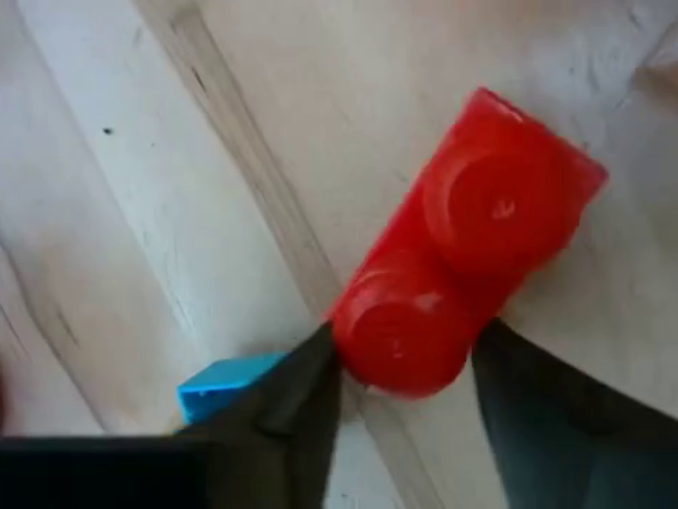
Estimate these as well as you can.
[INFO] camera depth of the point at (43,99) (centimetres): 15
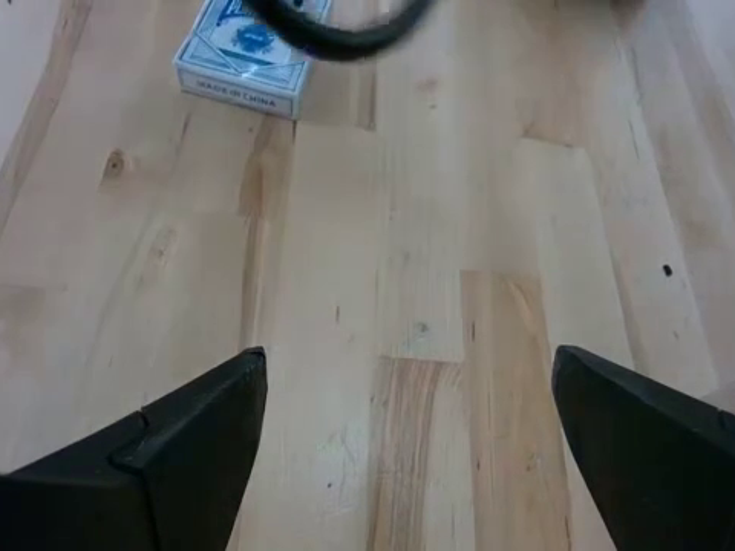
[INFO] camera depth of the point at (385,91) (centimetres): 29
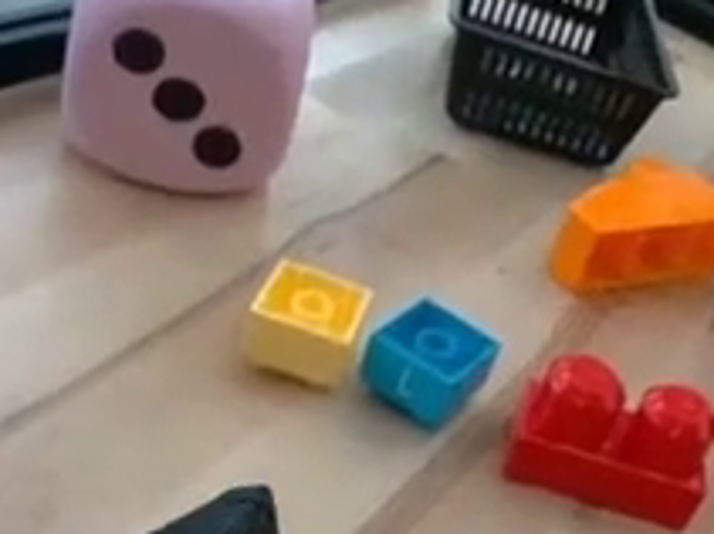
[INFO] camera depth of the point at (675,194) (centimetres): 46
